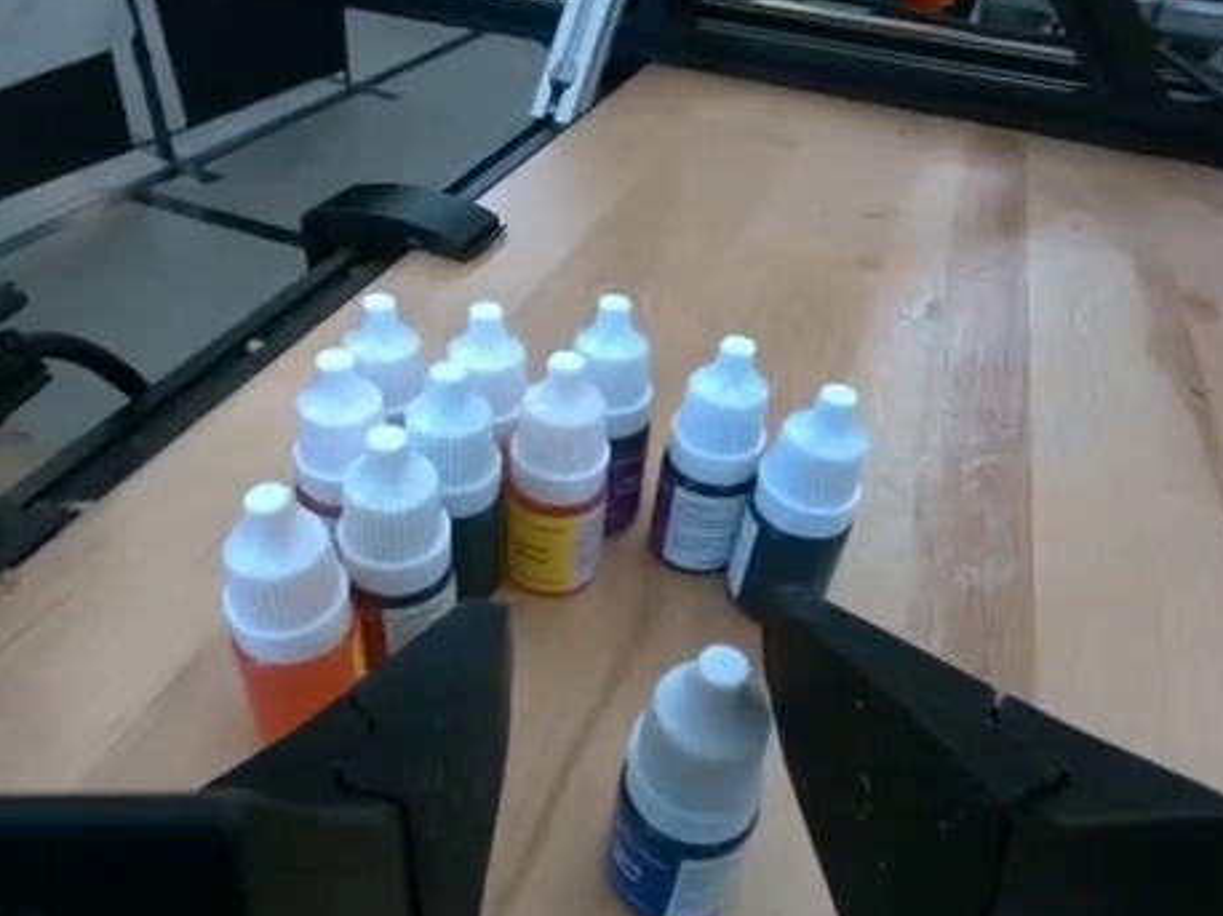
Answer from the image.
The white cap @ x=289, y=591 has a width of 1.6 centimetres.
